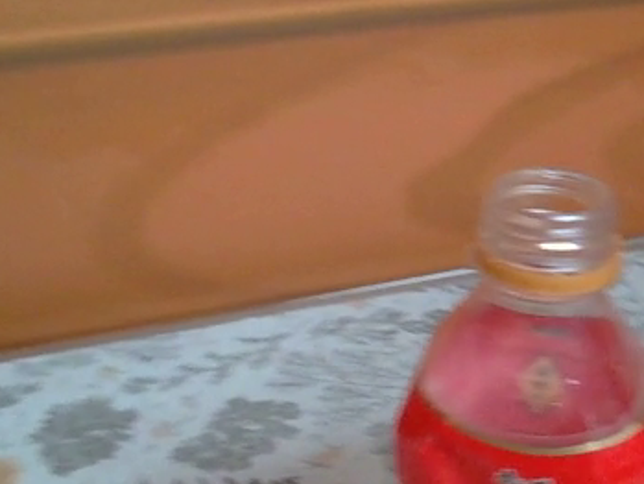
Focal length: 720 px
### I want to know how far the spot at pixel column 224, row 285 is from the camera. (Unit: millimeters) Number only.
544

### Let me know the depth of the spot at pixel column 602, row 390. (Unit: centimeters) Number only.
14.6

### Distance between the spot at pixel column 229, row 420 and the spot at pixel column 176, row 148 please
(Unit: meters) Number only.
0.187

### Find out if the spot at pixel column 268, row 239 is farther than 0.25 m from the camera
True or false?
true

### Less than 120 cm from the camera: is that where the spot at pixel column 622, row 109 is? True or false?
true

